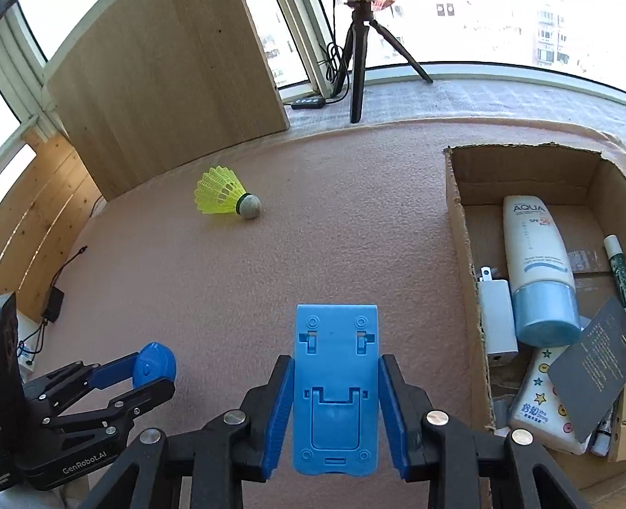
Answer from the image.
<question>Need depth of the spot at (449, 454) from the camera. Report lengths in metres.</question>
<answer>about 0.053 m</answer>
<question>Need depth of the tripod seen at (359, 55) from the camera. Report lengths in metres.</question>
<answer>about 0.338 m</answer>
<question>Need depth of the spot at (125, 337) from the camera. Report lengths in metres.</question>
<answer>about 0.290 m</answer>
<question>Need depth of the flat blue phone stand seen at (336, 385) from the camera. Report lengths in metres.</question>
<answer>about 0.110 m</answer>
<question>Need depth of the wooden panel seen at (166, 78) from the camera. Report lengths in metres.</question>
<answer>about 0.393 m</answer>
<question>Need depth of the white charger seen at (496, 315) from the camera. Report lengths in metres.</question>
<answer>about 0.136 m</answer>
